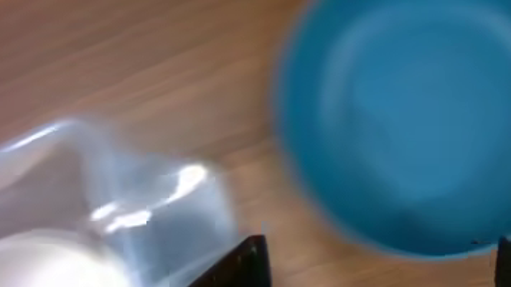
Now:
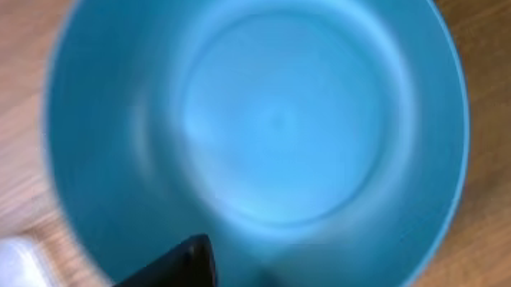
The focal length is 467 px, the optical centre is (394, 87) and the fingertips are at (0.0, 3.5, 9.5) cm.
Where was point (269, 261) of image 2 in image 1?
[408, 206]
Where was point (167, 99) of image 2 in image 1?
[344, 73]
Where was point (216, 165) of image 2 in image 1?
[372, 135]
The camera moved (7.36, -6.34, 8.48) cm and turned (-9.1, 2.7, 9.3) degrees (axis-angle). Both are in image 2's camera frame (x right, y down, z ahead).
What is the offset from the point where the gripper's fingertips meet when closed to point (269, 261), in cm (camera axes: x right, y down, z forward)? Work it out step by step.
Match in image 1: (408, 206)
Lens distortion: small
With the camera's turn undone = (408, 206) rotated by (9.1, -2.7, -9.3) degrees = (399, 128)
Disparity in y = 128 - 261 = -133 px
Pixels from centre = 128 - 87 = 41 px
Depth = (focal length * move down - pixels from centre * move ahead) / disparity = (467 * (-6.34) - 41 * 8.48) / (-133) = (-2960.78 - 347.68) / (-133) = -3308.46 / (-133) = 24.9 cm
Right of the camera = (x - centre x) * depth / focal length = (269 - 394) * 24.9 / 467 = -6.7 cm
Down from the camera = (y - centre y) * depth / focal length = (261 - 87) * 24.9 / 467 = 9.3 cm
From the fingertips = (right, down, depth) - fingertips = (-6.7, 9.3, 24.9) - (0.0, 3.5, 9.5) = (-6.7, 5.8, 15.4) cm
If I closed now, would that point be between the fingertips? no
